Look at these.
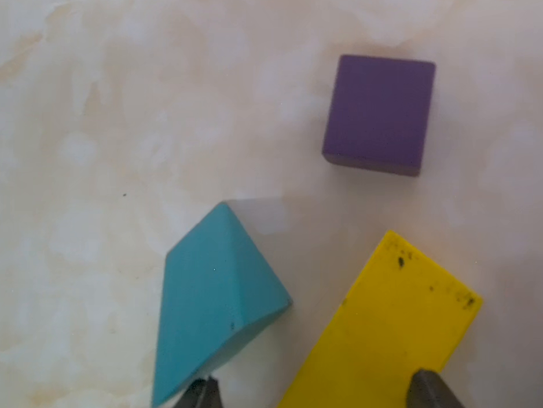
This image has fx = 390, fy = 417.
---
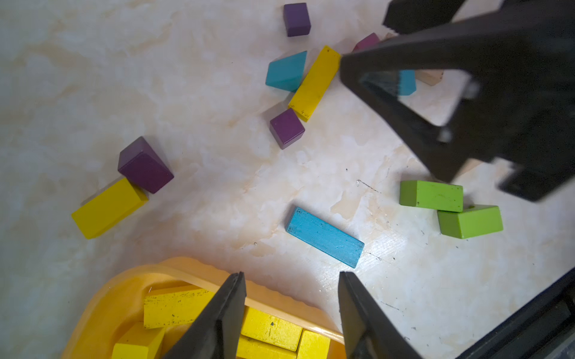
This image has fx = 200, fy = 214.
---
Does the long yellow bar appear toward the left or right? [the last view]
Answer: left
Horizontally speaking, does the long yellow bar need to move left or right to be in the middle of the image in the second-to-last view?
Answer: left
